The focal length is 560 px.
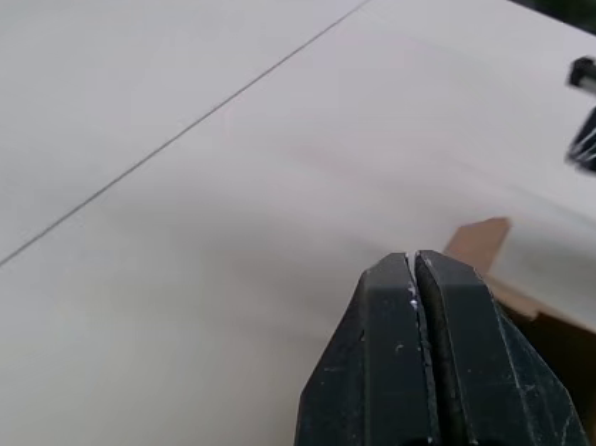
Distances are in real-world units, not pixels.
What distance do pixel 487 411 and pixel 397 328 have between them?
0.61 inches

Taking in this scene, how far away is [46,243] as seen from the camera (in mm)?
277

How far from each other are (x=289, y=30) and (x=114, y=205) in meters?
0.23

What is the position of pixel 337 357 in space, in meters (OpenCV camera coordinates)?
(0.005, 0.016, 0.068)

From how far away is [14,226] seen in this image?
0.917 ft

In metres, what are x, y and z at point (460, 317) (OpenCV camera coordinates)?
(0.020, 0.012, 0.068)

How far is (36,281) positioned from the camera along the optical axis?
0.26 meters

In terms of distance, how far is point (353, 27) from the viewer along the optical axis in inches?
19.45

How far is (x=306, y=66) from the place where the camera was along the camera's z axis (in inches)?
16.99

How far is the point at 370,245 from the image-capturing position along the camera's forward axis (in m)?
0.31

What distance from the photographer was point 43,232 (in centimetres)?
28.1

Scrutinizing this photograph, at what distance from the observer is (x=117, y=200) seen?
30.4cm

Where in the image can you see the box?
(586, 347)
